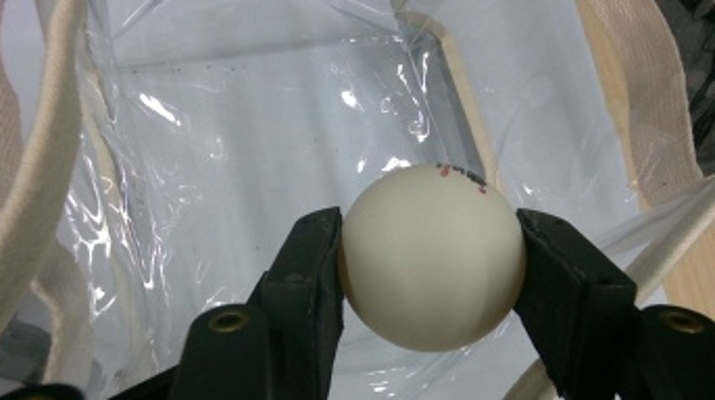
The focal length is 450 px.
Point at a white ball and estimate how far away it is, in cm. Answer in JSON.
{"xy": [432, 255], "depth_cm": 8.2}
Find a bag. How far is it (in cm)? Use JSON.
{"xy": [240, 98], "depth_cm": 30.3}
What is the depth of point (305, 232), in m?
0.09
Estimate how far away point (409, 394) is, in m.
0.29
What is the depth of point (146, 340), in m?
0.26
